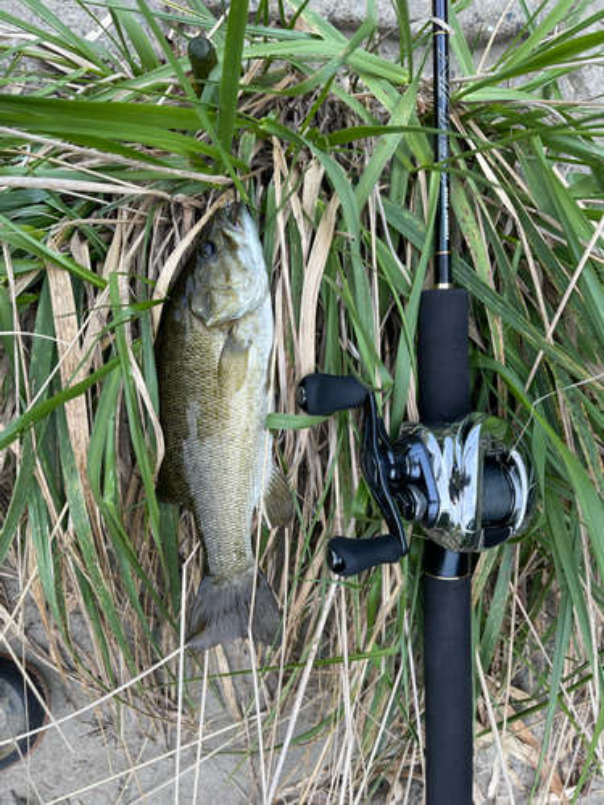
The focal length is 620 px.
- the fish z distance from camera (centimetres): 28.2
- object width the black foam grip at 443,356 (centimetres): 2.3
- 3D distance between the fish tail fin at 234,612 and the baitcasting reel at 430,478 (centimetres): 11.7
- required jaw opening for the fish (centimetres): 4.6
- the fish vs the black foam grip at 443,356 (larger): fish
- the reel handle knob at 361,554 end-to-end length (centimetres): 3.1
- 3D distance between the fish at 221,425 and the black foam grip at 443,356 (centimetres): 10.5
